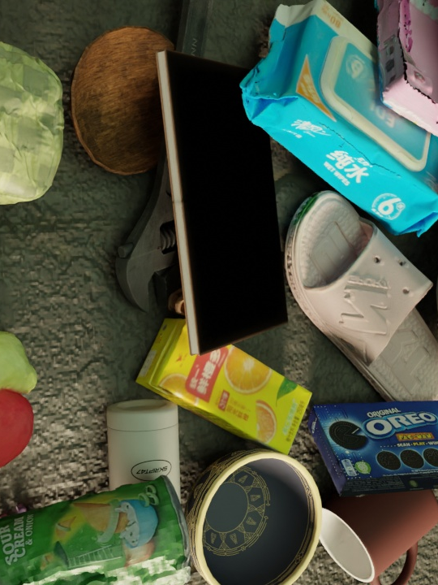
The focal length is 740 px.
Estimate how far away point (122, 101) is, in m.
0.527
